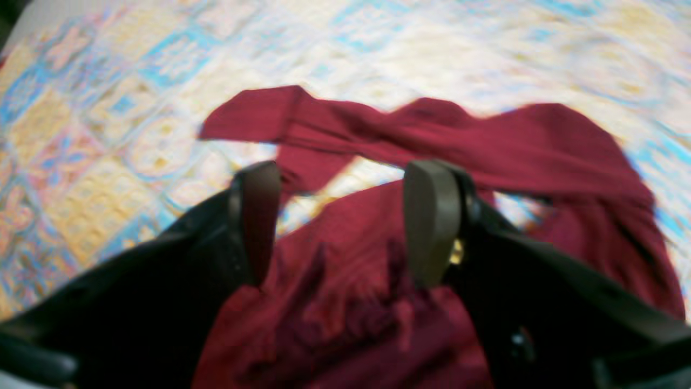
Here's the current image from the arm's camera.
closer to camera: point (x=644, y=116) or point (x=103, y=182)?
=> Point (x=644, y=116) is nearer the lens.
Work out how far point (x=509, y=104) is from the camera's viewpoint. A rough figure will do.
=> Around 0.29 meters.
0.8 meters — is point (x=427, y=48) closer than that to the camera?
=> Yes
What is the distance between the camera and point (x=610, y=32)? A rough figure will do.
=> Depth: 0.31 meters.
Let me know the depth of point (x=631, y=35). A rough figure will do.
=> I'd estimate 0.30 meters.
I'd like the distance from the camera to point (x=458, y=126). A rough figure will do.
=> Point (x=458, y=126) sits about 0.28 meters away.
